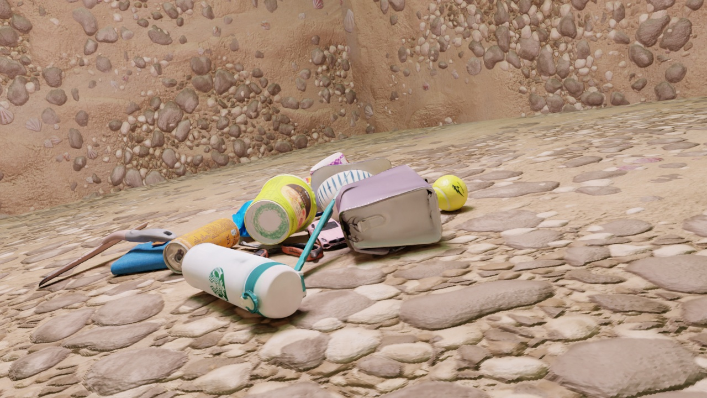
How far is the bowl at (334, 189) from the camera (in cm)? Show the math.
Edges: (368, 171), (332, 217)
Physical span across the view ≈ 10.9 cm
Apparent span = √((368 − 332)² + (217 − 171)²) = 58 px
Focal length ≈ 510 px
Distance from the camera = focal length × physical span / apparent span = 510 × 10.9 / 58 = 95.8 cm
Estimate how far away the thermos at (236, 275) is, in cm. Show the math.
Edges: (183, 258), (301, 301)
Physical span across the view ≈ 15.7 cm
Apparent span = √((301 − 183)² + (301 − 258)²) = 126 px
Distance from the camera = focal length × physical span / apparent span = 510 × 15.7 / 126 = 63.5 cm
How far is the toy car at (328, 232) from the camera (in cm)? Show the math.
Edges: (306, 231), (342, 231)
Physical span across the view ≈ 6.1 cm
Apparent span = 342 − 306 = 36 px
Distance from the camera = focal length × physical span / apparent span = 510 × 6.1 / 36 = 86.4 cm
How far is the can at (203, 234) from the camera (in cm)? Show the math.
Edges: (164, 263), (236, 225)
Physical span across the view ≈ 14.1 cm
Apparent span = √((236 − 164)² + (263 − 225)²) = 81 px
Distance from the camera = focal length × physical span / apparent span = 510 × 14.1 / 81 = 88.8 cm
